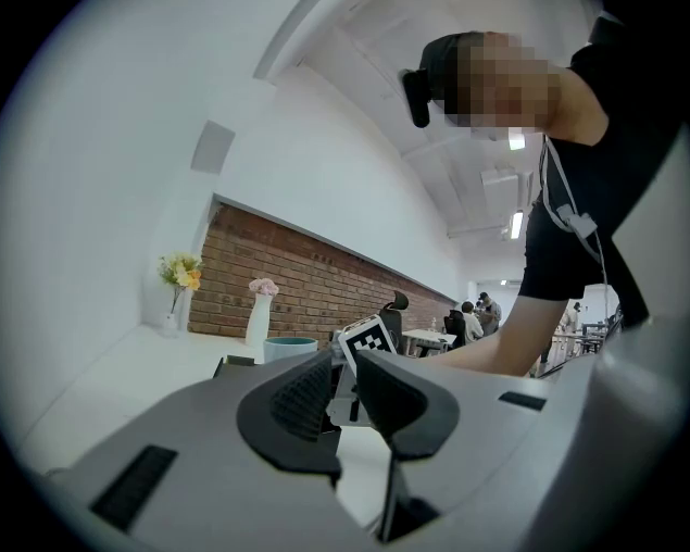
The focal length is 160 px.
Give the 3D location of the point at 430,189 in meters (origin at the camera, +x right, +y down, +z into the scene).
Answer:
(1.472, -1.482, 2.435)

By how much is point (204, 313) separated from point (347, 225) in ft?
3.57

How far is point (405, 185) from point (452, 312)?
2.13m

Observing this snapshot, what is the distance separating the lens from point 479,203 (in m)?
2.58

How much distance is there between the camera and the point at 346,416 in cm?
16.7

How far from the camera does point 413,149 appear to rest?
1.79 metres

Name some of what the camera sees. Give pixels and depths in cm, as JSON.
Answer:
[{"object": "cup", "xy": [287, 347], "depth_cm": 19.3}]

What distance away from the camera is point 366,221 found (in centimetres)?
136.7

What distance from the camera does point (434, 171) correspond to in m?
2.05

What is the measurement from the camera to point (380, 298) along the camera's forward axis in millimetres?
1713

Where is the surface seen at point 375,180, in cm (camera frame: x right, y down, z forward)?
(29.9, -93.6, 146.4)

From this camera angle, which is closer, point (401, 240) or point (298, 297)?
point (298, 297)

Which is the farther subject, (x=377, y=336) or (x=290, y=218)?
(x=290, y=218)

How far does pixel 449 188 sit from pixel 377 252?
6.915 feet

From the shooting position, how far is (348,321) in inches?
54.56

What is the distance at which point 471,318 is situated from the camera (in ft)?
7.33

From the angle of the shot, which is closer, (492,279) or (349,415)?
(349,415)

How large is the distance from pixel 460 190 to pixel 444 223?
822 mm
